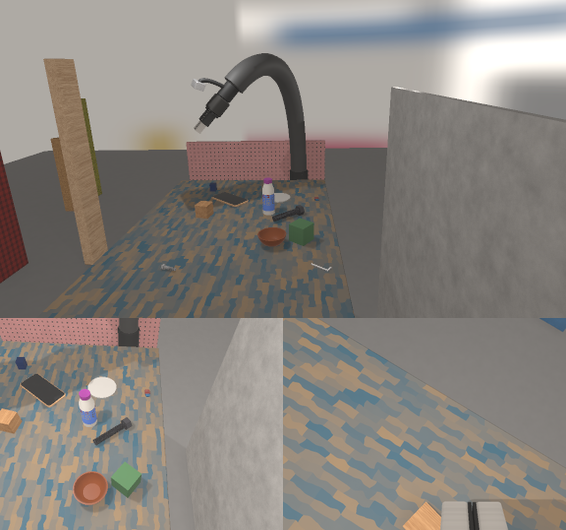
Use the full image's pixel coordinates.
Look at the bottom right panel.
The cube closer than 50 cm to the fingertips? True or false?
true

